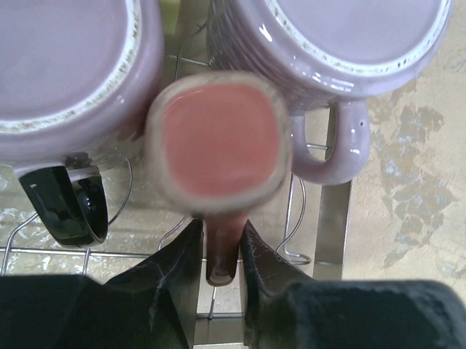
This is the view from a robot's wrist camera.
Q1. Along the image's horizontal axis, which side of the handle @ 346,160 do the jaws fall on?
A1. left

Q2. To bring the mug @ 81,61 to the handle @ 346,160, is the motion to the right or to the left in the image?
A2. right

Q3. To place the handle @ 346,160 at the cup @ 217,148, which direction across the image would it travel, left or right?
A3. left

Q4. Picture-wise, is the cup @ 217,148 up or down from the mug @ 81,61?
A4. down

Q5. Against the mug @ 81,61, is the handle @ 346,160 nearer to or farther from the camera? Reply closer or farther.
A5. farther

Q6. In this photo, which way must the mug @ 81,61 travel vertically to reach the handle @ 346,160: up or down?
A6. down

